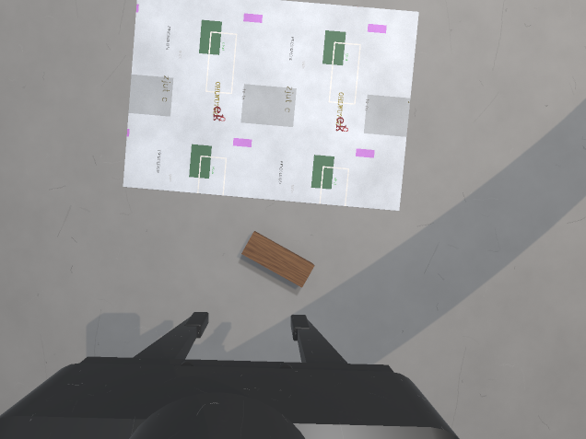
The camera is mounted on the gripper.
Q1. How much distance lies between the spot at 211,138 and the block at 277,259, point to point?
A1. approx. 14.6 cm

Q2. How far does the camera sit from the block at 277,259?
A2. approx. 29.1 cm

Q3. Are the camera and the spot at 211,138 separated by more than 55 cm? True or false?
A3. false

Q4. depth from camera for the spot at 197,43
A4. approx. 29.4 cm

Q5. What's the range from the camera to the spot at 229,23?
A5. approx. 29.6 cm

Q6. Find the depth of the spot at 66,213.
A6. approx. 28.6 cm

